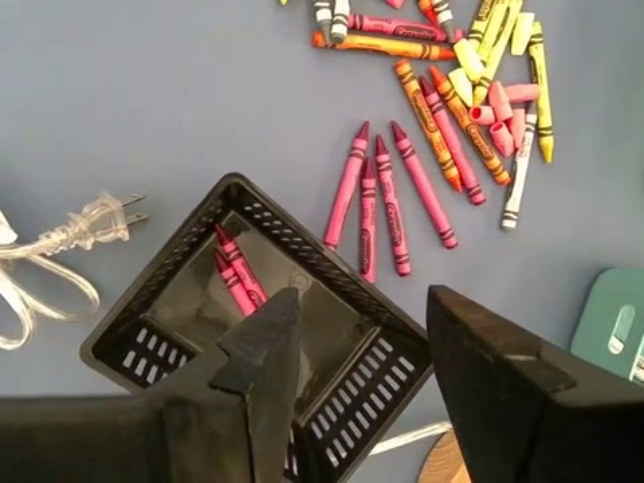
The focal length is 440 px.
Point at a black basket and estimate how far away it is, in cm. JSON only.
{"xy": [365, 348], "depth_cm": 28.3}
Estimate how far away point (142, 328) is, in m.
0.246
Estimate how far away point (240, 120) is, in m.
0.253
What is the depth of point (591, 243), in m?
0.325
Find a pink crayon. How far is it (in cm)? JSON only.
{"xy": [400, 138], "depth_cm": 27.3}
